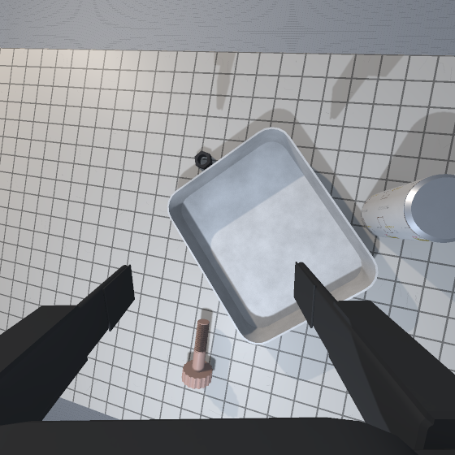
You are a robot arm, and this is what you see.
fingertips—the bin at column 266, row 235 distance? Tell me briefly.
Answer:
9.2 inches from the fingertips.
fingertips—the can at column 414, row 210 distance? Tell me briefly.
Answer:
8.3 inches from the fingertips.
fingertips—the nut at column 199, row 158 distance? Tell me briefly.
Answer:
11.2 inches from the fingertips.
